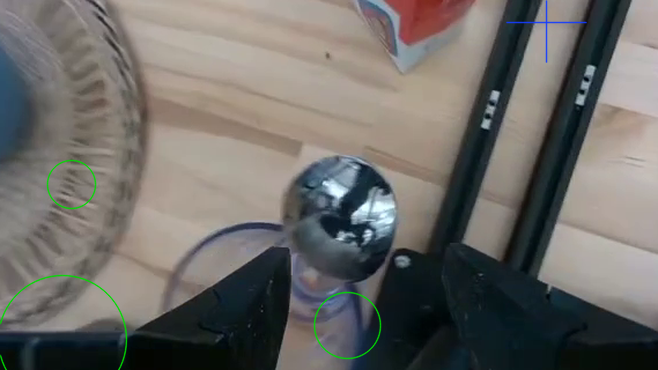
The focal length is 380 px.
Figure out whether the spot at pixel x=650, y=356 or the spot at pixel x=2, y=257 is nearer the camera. the spot at pixel x=650, y=356
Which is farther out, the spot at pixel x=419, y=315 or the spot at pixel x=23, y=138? the spot at pixel x=23, y=138
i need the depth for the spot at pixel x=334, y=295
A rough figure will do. 30 cm
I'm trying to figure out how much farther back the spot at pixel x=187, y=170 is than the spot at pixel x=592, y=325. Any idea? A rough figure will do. 26 cm
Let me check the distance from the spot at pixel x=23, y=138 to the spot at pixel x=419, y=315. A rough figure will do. 37 cm
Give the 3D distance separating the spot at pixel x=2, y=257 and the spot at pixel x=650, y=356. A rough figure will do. 45 cm
